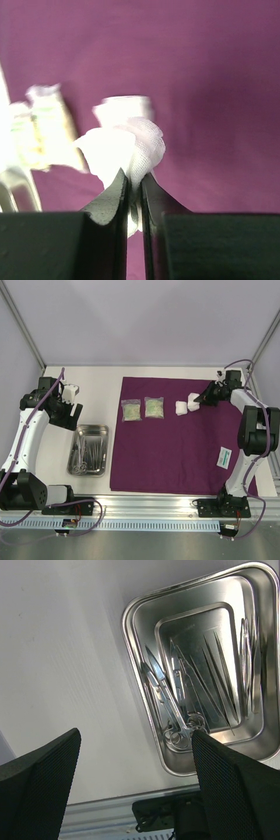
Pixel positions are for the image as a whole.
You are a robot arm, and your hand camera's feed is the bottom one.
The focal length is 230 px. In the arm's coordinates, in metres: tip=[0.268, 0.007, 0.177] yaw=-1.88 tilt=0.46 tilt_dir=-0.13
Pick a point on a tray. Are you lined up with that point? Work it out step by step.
Tray: at (148, 608)
Going straight down, the gripper lands at: (147, 667)
Offset right in the picture ≈ 0.000 m
Offset up in the picture ≈ 0.070 m
Picture right, in the arm's axes = (cos(yaw), sin(yaw)) = (cos(-1.88), sin(-1.88)) = (-0.304, -0.953)
Picture up, in the arm's axes = (-sin(yaw), cos(yaw)) = (0.953, -0.304)
Move = offset right * picture right + offset up * picture up = 0.000 * (-0.304, -0.953) + 0.070 * (0.953, -0.304) = (0.067, -0.021) m
Goal = tip + move = (0.268, 0.007) + (0.067, -0.021) = (0.335, -0.014) m
Length of the move = sqrt(0.067^2 + (-0.021)^2) = 0.070 m
Lined up (within 0.02 m)? 0.070 >= 0.02, so no
